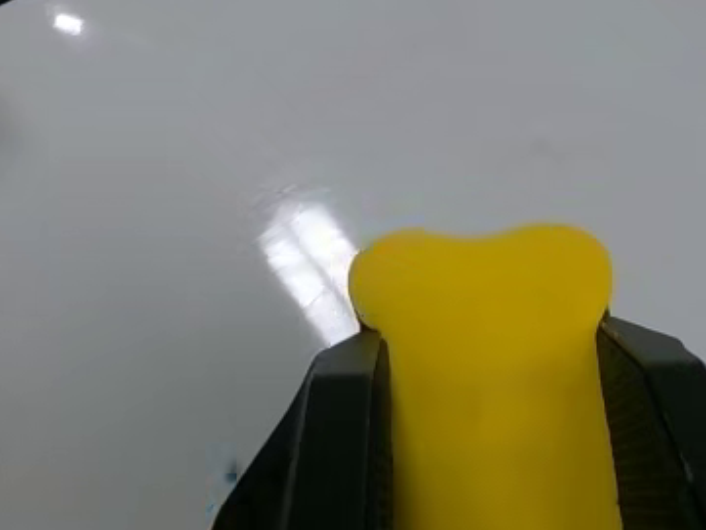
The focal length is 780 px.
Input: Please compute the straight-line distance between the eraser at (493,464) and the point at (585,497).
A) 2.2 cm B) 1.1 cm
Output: B)
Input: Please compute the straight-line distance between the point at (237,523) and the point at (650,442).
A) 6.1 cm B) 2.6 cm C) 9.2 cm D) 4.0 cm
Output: D)
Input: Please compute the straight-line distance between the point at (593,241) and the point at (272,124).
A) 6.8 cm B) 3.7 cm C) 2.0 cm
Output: A)
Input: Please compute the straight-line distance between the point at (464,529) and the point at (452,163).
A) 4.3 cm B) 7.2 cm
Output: B)
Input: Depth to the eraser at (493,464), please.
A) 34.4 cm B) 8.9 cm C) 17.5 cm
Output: B)
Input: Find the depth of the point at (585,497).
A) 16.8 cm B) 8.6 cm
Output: B)
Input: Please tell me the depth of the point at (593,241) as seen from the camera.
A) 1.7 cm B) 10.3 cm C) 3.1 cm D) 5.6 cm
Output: B)
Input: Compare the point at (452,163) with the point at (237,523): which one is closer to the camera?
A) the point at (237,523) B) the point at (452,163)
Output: A)
